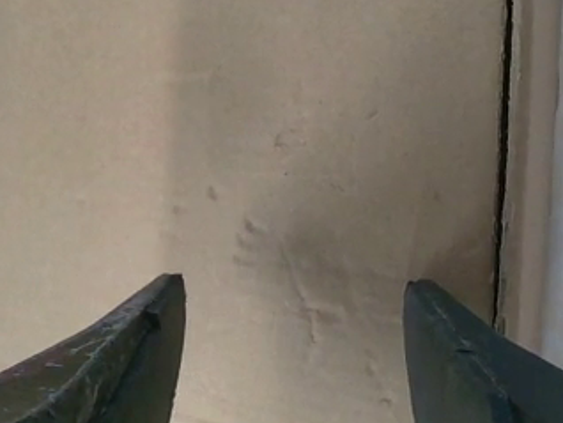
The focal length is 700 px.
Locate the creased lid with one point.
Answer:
[181, 45]

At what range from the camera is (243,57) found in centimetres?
17.9

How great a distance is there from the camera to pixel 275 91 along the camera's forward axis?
0.580 ft

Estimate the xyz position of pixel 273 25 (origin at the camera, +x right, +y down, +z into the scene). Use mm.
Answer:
(-2, -47, 174)

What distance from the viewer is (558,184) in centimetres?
18.9

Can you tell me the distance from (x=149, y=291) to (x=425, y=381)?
0.055 meters

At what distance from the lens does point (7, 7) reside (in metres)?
0.207

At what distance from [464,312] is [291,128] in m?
0.074

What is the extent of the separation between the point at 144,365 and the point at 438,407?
0.164 ft

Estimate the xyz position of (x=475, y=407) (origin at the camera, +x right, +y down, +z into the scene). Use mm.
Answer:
(27, 27, 95)

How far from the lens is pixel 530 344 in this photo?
0.642 ft

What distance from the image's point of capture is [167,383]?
0.134 metres

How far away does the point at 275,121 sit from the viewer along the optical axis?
0.178 metres

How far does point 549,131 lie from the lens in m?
0.186
